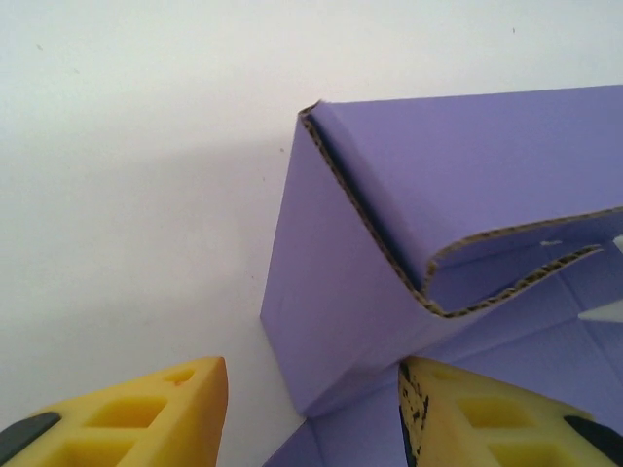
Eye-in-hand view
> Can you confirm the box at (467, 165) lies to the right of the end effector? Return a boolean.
True
